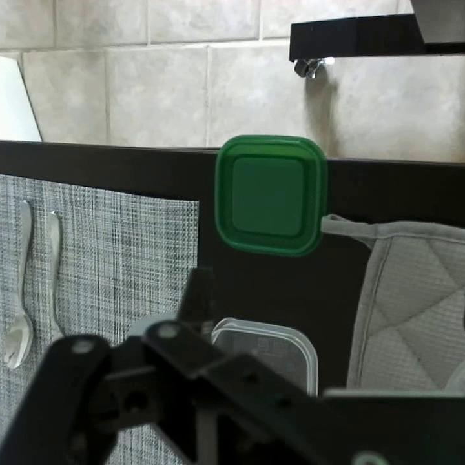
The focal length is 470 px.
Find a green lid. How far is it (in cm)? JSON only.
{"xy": [271, 166], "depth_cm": 35.3}
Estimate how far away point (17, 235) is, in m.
0.473
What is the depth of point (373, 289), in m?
0.337
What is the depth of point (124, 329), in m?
0.438
